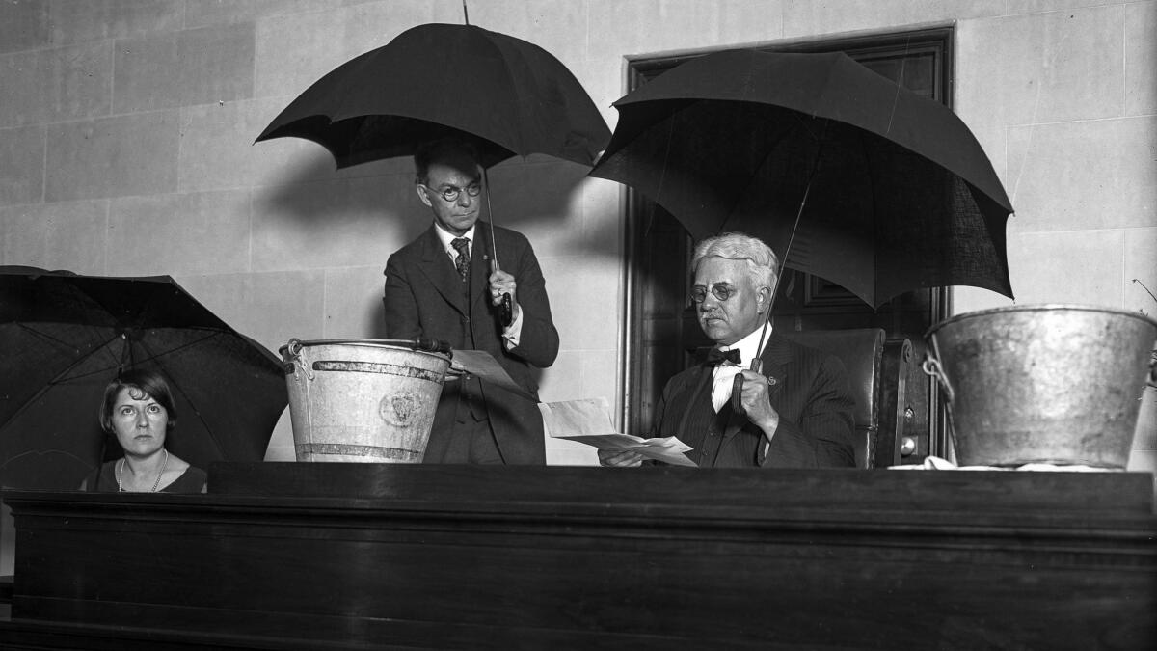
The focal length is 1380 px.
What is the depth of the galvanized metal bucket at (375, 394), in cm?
260.7
